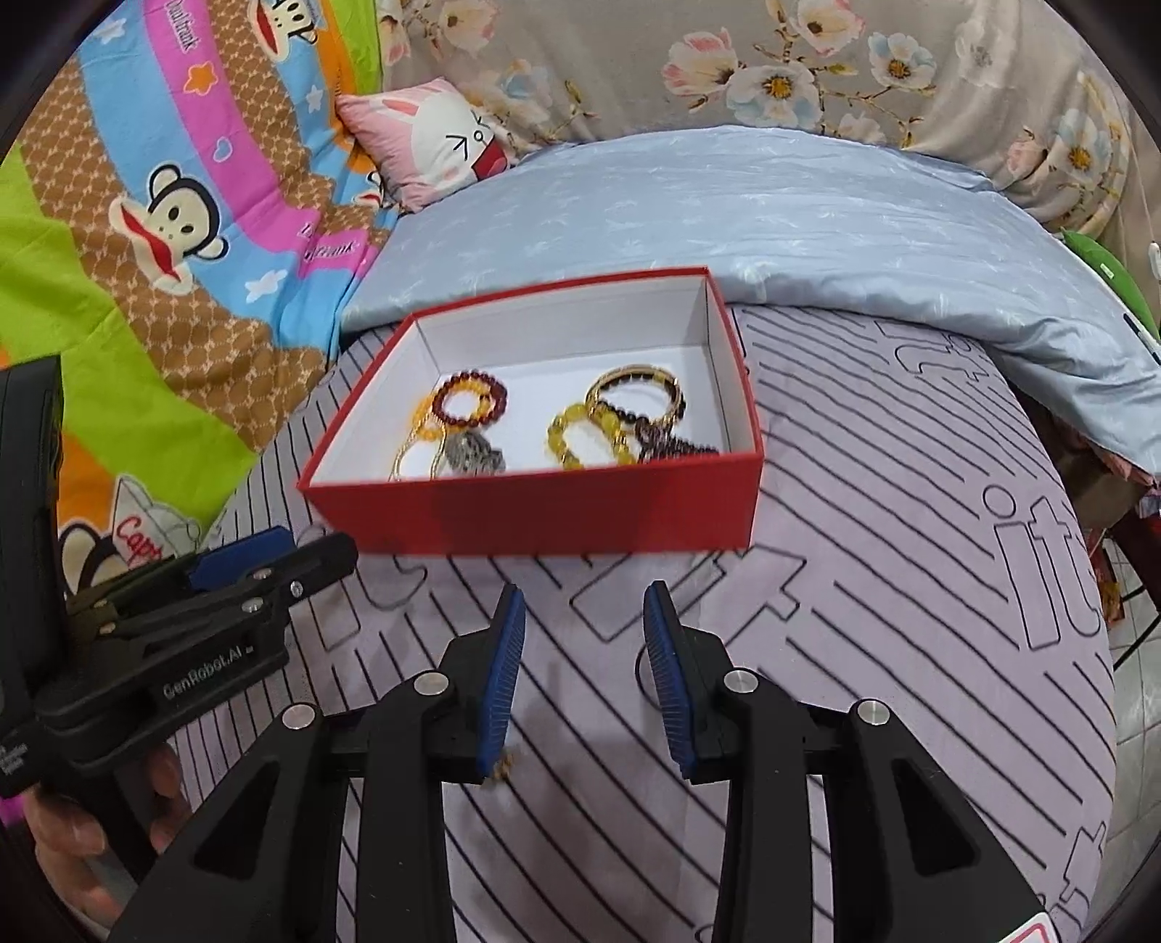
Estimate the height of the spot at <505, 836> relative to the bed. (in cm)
0.0 cm
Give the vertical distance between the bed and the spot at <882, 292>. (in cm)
2.3 cm
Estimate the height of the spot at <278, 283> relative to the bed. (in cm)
10.0 cm
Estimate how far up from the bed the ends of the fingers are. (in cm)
6.8 cm
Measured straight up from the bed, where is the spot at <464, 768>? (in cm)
11.5 cm
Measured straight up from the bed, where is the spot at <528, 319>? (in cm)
3.5 cm
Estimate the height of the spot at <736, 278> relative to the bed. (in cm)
2.4 cm
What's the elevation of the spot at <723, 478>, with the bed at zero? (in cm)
5.4 cm
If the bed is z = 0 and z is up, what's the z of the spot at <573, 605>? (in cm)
0.0 cm
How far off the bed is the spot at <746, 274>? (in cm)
2.7 cm
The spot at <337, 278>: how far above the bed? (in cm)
6.1 cm
